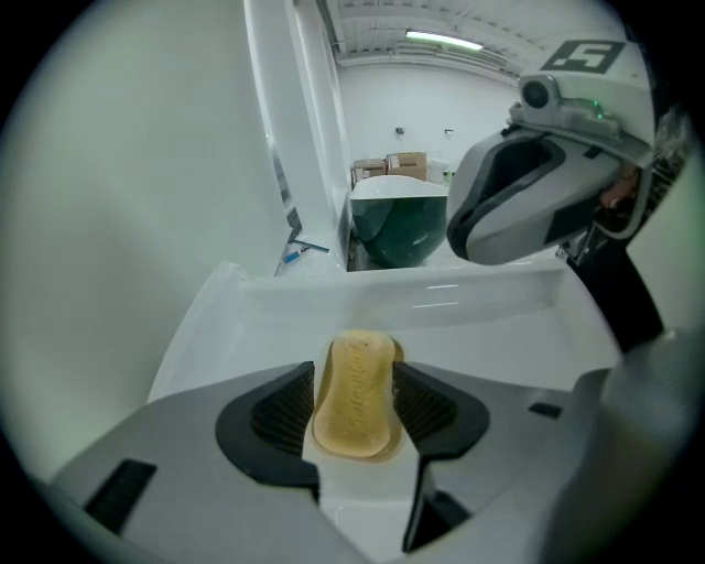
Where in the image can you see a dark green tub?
(399,226)

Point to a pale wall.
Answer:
(133,199)

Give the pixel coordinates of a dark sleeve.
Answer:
(622, 303)

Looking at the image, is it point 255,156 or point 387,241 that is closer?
point 255,156

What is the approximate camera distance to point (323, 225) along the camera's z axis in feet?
3.370

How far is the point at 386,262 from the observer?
1091 mm

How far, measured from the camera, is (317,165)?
769 millimetres

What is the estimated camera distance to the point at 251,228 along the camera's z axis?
22.83 inches

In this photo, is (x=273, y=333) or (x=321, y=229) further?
(x=321, y=229)

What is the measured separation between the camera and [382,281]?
0.588 ft

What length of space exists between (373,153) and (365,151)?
0.167 meters

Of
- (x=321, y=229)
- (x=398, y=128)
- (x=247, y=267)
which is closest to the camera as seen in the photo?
(x=247, y=267)

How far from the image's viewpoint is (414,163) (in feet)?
6.224

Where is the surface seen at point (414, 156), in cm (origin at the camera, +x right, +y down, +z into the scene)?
(83.7, -166.3, 185.4)

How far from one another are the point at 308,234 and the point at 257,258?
0.498 meters

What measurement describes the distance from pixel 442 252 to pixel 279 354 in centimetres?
142.3

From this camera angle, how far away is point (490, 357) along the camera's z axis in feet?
0.380

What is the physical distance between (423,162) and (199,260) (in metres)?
2.555

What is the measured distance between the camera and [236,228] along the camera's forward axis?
0.485 meters

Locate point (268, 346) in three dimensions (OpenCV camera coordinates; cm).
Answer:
(-9.0, 7.1, 16.0)
